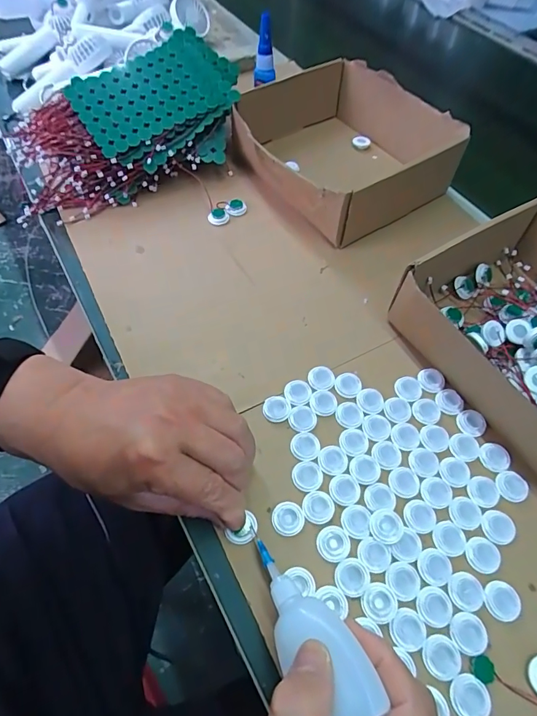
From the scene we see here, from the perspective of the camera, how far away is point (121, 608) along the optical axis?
1.273 feet

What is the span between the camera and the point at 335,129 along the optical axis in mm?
564

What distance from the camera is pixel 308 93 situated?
52.5 cm

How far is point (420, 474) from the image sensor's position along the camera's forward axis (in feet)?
1.04

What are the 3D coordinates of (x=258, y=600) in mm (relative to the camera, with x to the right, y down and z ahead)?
(-7, 158, 270)

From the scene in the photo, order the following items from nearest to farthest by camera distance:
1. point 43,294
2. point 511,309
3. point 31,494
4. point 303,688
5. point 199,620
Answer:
point 303,688 → point 511,309 → point 31,494 → point 199,620 → point 43,294

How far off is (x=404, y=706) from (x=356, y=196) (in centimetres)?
37.4

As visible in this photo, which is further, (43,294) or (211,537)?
(43,294)

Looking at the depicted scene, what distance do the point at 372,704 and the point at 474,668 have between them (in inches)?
3.99

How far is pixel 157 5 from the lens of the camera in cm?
60.3

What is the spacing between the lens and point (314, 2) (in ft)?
3.93

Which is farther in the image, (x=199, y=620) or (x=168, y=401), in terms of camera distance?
(x=199, y=620)

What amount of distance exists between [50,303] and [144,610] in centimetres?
114.3

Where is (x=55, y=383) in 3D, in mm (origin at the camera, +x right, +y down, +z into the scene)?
(-144, 17, 281)

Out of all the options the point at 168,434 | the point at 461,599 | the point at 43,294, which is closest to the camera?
the point at 168,434

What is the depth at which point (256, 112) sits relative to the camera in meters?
0.50

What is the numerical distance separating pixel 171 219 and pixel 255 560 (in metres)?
0.35

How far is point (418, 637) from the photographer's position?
0.855ft

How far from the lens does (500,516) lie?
0.30 m

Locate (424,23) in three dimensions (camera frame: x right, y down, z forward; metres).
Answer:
(0.335, -0.717, 0.888)

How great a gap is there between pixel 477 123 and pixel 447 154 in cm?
72.2

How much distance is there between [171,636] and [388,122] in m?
0.99

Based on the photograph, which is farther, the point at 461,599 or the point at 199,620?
the point at 199,620
